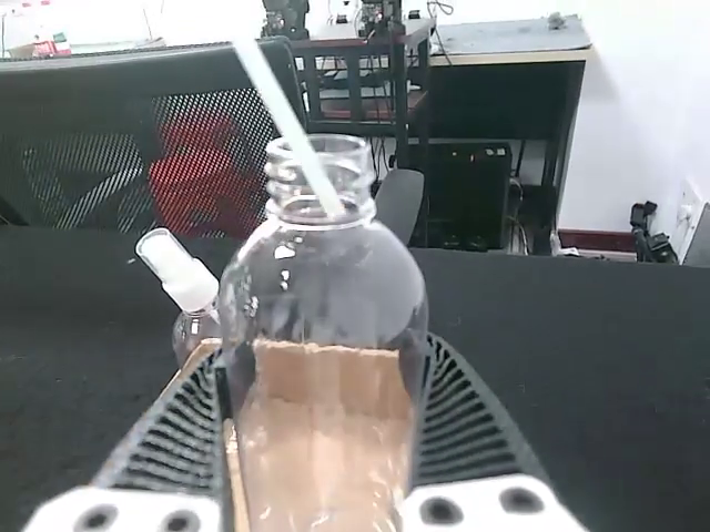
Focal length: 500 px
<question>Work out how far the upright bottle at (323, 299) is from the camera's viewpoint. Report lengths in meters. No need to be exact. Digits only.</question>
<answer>0.10</answer>
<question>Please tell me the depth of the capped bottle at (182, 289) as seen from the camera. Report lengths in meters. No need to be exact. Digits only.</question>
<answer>0.25</answer>
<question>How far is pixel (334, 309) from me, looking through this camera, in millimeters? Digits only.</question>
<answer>99</answer>
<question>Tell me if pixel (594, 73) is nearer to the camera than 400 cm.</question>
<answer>Yes.</answer>
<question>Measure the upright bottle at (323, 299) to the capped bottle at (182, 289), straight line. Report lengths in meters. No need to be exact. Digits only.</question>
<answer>0.17</answer>
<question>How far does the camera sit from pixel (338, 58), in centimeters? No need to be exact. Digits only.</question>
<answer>126</answer>
